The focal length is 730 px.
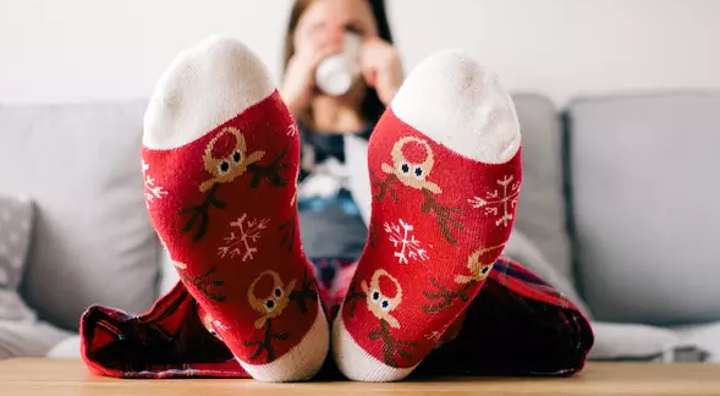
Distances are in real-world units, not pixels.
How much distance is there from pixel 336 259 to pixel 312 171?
0.33 m

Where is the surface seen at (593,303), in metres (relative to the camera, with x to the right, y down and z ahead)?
(0.39, 0.18, 1.22)

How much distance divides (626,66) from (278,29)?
71 centimetres

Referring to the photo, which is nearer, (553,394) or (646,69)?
(553,394)

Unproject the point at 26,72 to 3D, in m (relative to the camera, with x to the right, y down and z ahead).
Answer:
(-0.68, -0.25, 1.46)

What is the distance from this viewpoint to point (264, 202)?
498 millimetres

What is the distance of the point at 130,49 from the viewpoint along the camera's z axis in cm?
145

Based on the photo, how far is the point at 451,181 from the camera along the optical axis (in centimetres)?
49

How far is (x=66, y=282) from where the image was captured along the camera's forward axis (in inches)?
43.6

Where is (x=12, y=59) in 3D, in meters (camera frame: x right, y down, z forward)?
(-0.71, -0.28, 1.46)

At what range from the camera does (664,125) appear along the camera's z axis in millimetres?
1273

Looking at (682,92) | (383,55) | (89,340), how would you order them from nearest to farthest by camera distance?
(89,340), (383,55), (682,92)

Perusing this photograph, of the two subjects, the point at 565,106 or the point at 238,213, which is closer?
the point at 238,213

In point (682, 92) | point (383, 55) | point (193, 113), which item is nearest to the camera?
point (193, 113)

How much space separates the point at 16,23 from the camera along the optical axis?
1.47 m

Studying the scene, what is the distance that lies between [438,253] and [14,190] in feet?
2.88

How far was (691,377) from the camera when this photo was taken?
1.94 ft

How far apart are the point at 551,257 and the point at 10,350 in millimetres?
808

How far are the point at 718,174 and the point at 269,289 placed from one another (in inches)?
38.3

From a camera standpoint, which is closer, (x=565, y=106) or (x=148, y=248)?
(x=148, y=248)

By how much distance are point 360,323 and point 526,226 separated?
701 millimetres

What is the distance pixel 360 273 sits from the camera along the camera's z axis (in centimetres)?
57

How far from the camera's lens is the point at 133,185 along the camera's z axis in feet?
3.89
